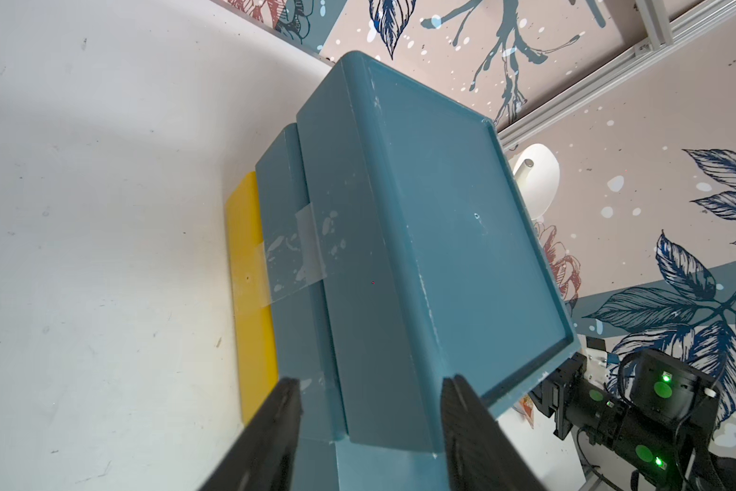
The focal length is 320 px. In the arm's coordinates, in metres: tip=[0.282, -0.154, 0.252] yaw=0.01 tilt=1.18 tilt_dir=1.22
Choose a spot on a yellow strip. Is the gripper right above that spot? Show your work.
Yellow strip: at (257, 361)
Spot straight below the gripper: (174, 413)
Error right in the image ~ 0.039 m
Error up in the image ~ 0.033 m
Image right, in the arm's axes = (cos(yaw), sin(yaw)) = (cos(0.01), sin(0.01)) = (1.000, 0.010)
Image up, in the arm's axes = (-sin(yaw), cos(yaw)) = (-0.010, 1.000)
Move = error right * image right + error up * image up = 0.039 * (1.000, 0.010) + 0.033 * (-0.010, 1.000) = (0.039, 0.033) m
Target = tip + move = (0.282, -0.154) + (0.039, 0.033) = (0.321, -0.121) m
Length of the move = sqrt(0.039**2 + 0.033**2) = 0.051 m
Lined up (within 0.02 m)? 0.051 >= 0.02, so no
